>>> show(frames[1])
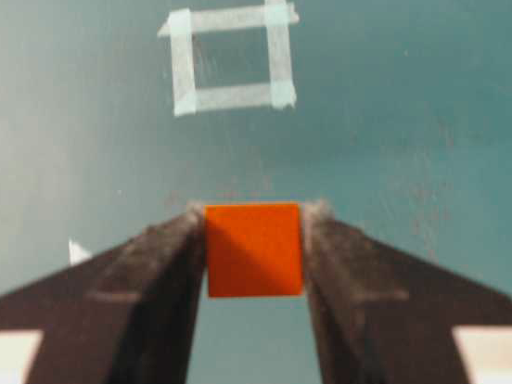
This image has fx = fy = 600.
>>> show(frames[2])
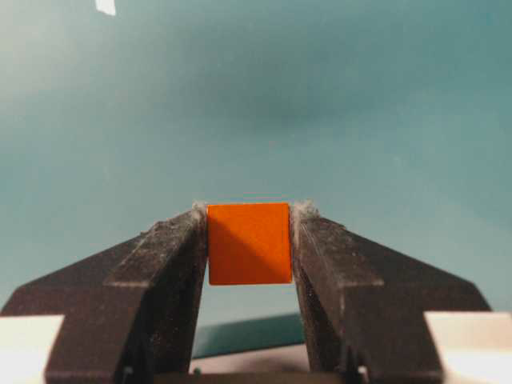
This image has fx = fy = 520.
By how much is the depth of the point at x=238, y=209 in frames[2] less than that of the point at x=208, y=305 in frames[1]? 14.3 cm
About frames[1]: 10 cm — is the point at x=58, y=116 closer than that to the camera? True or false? false
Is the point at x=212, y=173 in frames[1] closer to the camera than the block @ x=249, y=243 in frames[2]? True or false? false
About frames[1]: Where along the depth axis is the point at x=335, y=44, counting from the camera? 32.1 cm
